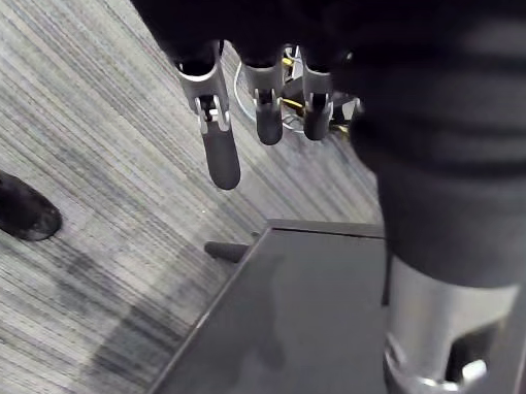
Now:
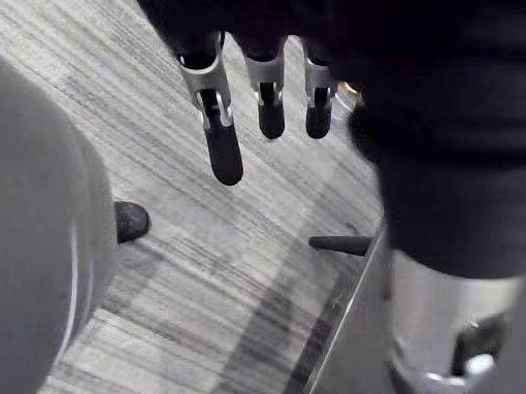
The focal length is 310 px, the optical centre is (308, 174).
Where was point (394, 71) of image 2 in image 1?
on the gripper
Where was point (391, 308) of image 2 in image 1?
on the gripper
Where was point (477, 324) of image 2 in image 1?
on the gripper
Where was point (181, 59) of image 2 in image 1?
on the gripper
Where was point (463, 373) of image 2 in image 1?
on the gripper
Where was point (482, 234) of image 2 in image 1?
on the gripper
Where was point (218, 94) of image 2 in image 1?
on the gripper
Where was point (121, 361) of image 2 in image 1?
out of view
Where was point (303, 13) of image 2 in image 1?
on the gripper
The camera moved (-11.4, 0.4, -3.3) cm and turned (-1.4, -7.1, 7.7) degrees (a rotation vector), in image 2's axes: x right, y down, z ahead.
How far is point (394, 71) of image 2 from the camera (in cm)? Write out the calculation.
Same point in image 1: it moves with the camera, so can't triangulate
Depth by eye ≈ 5.6 cm
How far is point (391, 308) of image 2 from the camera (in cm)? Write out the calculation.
Same point in image 1: it moves with the camera, so can't triangulate
Depth by eye ≈ 8.5 cm
